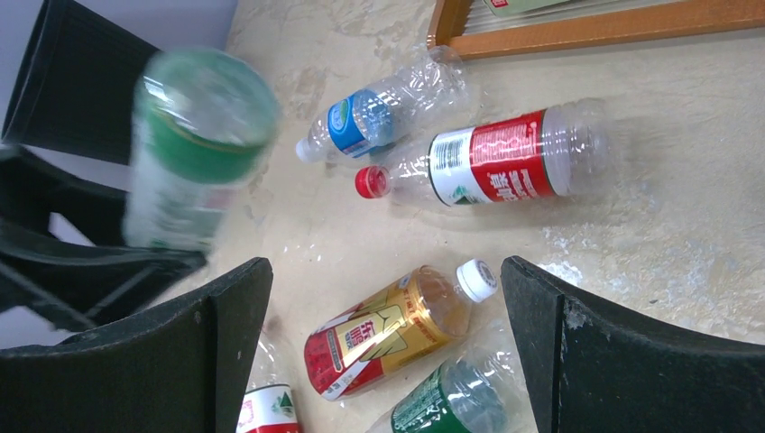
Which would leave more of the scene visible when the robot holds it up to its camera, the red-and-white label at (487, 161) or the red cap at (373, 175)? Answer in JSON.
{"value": "the red cap"}
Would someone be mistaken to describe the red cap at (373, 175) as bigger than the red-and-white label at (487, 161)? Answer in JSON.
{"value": "yes"}
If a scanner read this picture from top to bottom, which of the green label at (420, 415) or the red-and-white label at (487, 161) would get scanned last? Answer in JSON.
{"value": "the green label"}
